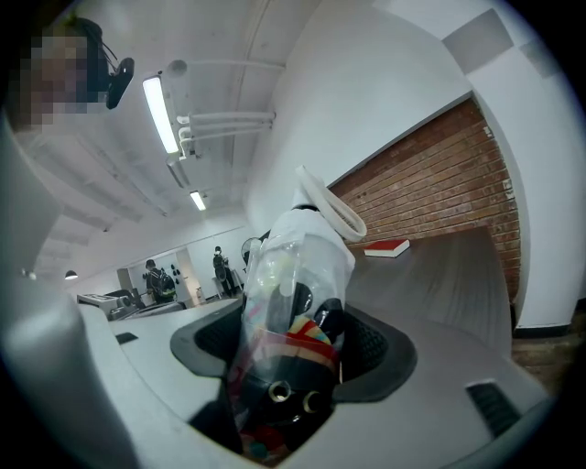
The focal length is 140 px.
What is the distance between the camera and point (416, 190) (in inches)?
30.81

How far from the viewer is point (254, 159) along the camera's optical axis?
2967 millimetres

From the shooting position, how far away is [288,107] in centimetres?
142.7

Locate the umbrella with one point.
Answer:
(290, 292)

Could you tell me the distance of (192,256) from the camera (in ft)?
14.16

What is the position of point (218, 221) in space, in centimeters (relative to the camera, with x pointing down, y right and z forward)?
(-39.9, -275.6, 485.9)

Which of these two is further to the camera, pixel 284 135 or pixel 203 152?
pixel 203 152

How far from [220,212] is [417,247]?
5.61 m

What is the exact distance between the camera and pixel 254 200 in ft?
12.90

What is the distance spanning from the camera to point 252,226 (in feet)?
16.96

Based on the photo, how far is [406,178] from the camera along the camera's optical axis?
2.673 feet

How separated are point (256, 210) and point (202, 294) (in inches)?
144.78

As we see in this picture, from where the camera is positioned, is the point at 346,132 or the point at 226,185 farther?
the point at 226,185

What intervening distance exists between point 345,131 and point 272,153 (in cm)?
151.8

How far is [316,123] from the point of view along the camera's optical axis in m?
1.20

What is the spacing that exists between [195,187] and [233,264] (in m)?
2.98

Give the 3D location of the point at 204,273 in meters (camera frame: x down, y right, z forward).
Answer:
(1.490, -3.084, 4.336)

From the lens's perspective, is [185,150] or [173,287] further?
[173,287]
